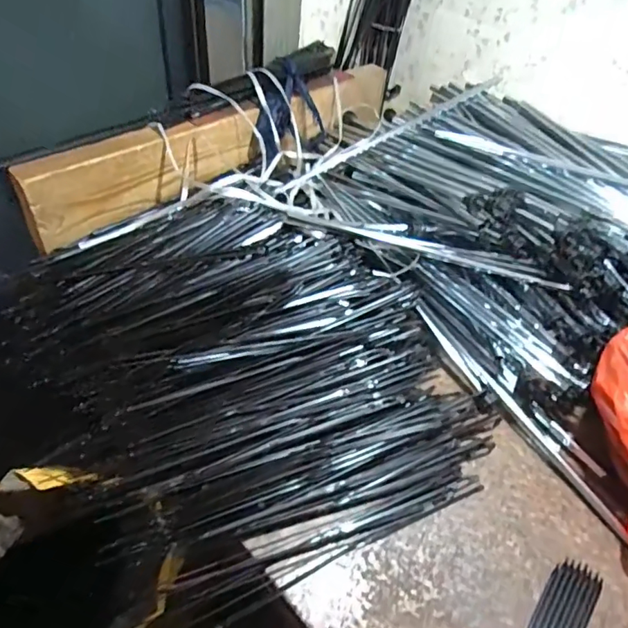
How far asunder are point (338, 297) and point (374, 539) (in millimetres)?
229

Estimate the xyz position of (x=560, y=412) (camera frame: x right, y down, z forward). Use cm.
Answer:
(26.1, 10.4, 54.4)

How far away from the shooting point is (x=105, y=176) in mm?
572

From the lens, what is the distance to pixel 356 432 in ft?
1.551

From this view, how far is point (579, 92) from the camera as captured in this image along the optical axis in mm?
696

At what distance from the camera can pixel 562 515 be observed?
464mm

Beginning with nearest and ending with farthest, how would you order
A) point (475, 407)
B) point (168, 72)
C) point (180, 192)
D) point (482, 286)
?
point (475, 407)
point (482, 286)
point (180, 192)
point (168, 72)

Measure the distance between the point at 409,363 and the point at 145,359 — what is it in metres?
0.258

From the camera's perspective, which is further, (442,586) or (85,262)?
(85,262)

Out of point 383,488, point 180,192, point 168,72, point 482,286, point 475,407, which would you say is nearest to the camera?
point 383,488

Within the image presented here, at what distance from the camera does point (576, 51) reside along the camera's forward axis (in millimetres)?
673

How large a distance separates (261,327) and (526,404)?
0.273 meters

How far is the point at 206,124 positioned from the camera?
0.631m

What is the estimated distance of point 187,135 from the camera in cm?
61.3

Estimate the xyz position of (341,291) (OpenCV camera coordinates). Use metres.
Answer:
(0.029, -0.023, 0.533)

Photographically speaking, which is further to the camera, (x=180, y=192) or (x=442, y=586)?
(x=180, y=192)

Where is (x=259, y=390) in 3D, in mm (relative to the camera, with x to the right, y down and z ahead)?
(-52, 72, 479)

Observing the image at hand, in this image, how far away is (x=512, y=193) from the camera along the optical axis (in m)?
0.553

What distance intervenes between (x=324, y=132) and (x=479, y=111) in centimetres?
22.4

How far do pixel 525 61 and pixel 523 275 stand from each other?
0.355 metres

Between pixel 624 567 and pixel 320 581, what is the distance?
261 millimetres

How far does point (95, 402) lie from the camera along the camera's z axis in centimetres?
47.7

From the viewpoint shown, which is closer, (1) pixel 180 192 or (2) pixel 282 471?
(2) pixel 282 471
